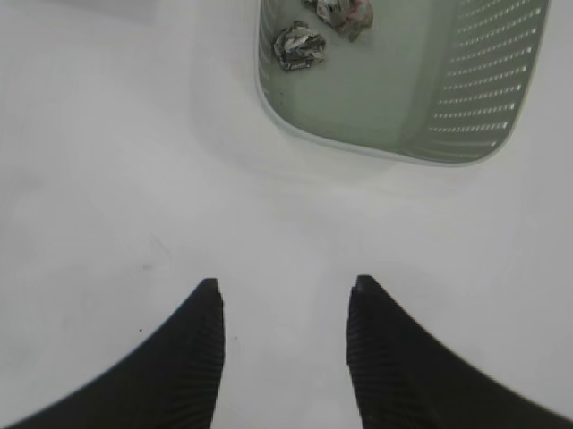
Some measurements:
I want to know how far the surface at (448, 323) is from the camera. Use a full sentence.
Measured from the camera, the surface at (448, 323) is 13.4 inches away.

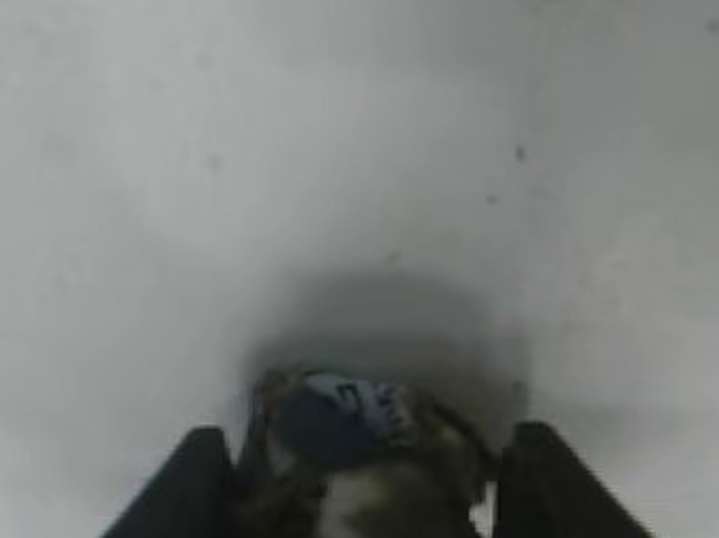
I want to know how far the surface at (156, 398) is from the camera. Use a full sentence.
Measured from the camera, the surface at (156, 398) is 4.8 inches away.

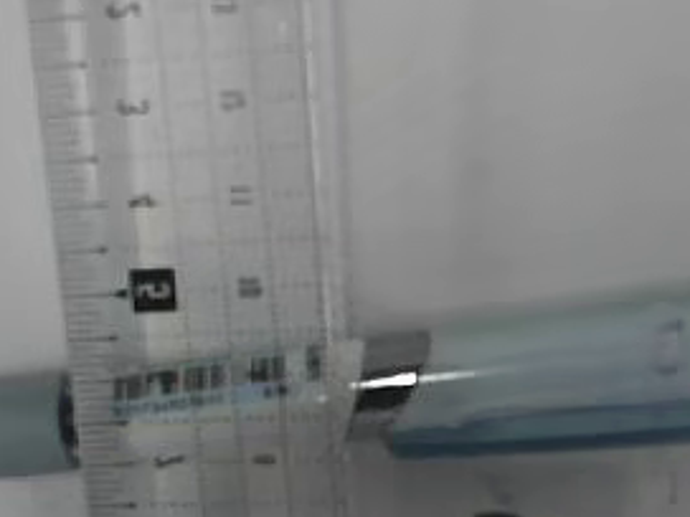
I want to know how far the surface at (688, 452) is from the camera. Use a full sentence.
Measured from the camera, the surface at (688, 452) is 5.8 inches away.

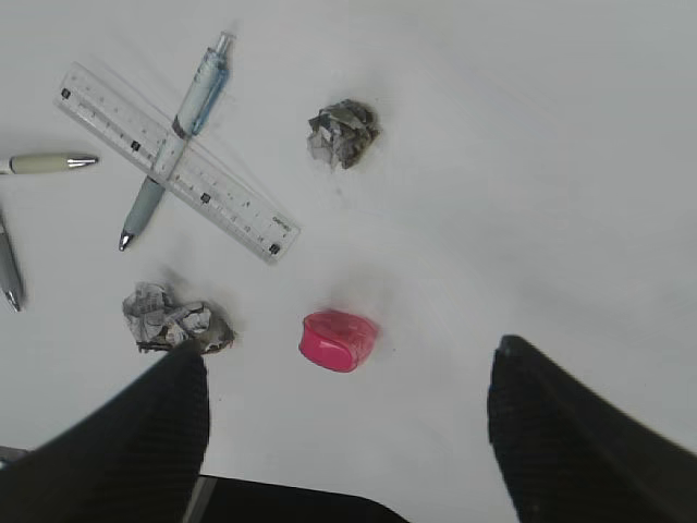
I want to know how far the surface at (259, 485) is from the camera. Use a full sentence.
Measured from the camera, the surface at (259, 485) is 14.3 inches away.

